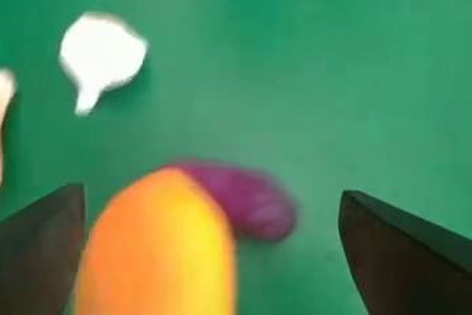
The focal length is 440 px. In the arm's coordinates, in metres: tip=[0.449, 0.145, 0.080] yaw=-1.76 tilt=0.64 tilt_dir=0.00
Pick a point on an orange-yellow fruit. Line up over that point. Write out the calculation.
Orange-yellow fruit: pixel (155, 280)
Where the gripper would land: (225, 216)
Gap right in the image ~ -0.021 m
Gap up in the image ~ -0.020 m
Image right, in the arm's axes = (cos(yaw), sin(yaw)) = (cos(-1.76), sin(-1.76)) = (-0.188, -0.982)
Image up, in the arm's axes = (-sin(yaw), cos(yaw)) = (0.982, -0.188)
Move = gap right * image right + gap up * image up = -0.021 * (-0.188, -0.982) + (-0.020) * (0.982, -0.188) = (-0.016, 0.024) m
Goal = tip + move = (0.449, 0.145) + (-0.016, 0.024) = (0.433, 0.169) m
Length of the move = sqrt((-0.016)**2 + 0.024**2) = 0.029 m
Lined up to begin with (within 0.02 m)? 0.029 >= 0.02, so no
